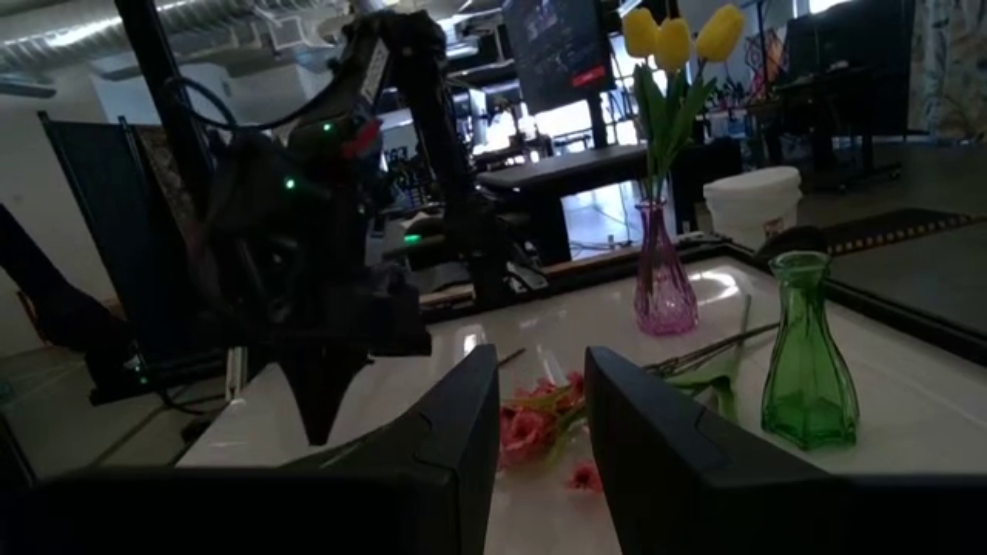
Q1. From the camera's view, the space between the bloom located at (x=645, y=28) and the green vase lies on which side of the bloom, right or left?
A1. right

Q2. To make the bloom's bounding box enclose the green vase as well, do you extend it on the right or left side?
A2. right

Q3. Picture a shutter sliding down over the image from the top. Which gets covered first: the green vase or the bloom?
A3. the bloom

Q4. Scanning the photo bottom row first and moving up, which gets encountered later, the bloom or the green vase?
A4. the bloom

